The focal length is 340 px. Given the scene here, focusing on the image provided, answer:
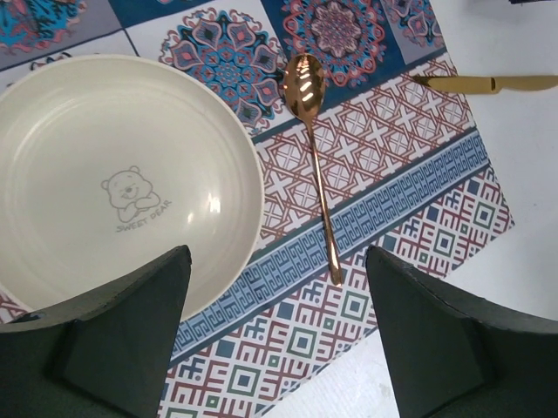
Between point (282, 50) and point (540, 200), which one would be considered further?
point (540, 200)

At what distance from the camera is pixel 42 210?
248mm

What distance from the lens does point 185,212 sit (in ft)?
0.921

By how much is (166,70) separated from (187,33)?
0.053 meters

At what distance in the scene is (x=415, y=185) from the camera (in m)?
0.355

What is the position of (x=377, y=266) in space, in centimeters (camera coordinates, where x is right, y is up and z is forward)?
(3.8, -2.0, 13.3)

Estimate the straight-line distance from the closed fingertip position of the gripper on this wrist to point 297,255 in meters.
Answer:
0.172

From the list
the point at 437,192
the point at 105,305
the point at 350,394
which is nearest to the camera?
the point at 105,305

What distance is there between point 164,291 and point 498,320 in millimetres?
97

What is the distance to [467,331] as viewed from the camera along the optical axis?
69 mm

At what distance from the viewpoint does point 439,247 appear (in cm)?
37.0

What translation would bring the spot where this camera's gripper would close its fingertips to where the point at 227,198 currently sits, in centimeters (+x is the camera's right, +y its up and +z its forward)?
(-4.3, 3.1, 13.9)

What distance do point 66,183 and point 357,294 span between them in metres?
0.272

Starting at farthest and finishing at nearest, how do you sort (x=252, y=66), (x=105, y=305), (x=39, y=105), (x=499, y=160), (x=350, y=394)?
(x=499, y=160) → (x=350, y=394) → (x=252, y=66) → (x=39, y=105) → (x=105, y=305)

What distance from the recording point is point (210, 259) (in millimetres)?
284

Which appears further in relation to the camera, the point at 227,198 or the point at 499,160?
the point at 499,160

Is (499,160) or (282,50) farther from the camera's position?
(499,160)

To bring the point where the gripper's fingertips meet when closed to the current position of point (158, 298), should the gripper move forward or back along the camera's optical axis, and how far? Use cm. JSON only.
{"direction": "back", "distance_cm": 3.8}

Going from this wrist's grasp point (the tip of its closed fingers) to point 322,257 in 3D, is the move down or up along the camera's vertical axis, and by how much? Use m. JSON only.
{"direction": "down", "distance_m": 0.024}

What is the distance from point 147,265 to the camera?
0.119 metres

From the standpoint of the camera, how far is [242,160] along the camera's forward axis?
0.920 feet

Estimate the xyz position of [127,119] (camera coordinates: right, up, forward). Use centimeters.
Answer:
(-11.9, 7.3, 26.4)

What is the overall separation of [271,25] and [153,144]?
0.488ft

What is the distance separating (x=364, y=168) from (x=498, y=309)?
0.877 feet

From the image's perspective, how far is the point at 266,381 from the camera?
0.313m

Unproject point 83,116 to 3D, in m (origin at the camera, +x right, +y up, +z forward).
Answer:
(-0.147, 0.073, 0.253)

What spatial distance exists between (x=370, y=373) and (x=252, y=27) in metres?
0.349
